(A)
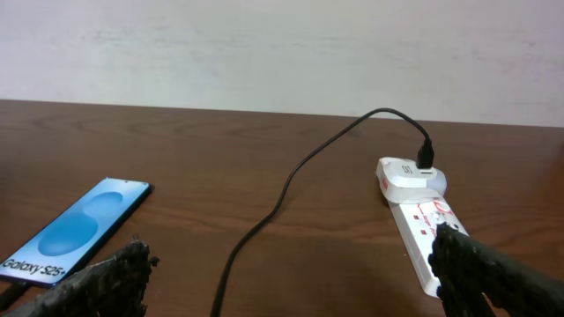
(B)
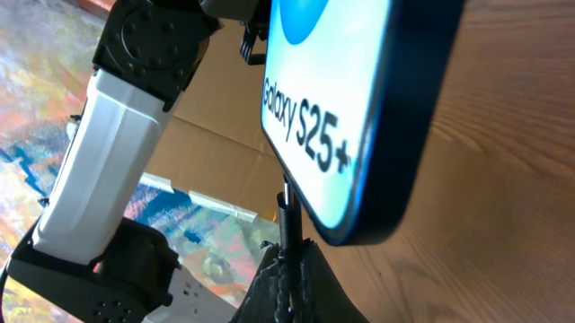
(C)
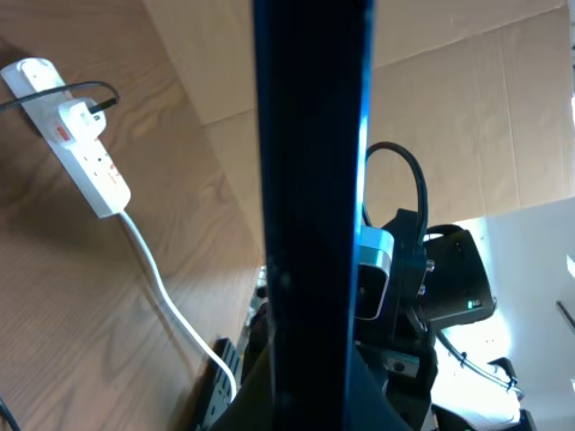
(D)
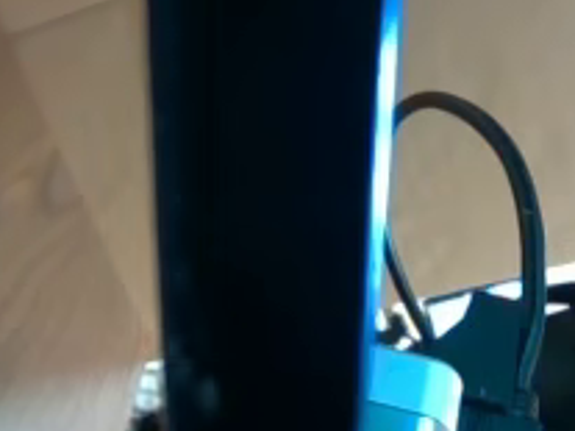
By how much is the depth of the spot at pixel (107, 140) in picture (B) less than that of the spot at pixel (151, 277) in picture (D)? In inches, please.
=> 32.9
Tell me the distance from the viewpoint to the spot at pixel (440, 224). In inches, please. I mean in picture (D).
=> 38.0
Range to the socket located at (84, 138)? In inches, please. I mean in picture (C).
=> 19.0
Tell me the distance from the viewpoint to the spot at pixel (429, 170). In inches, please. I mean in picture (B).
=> 19.1
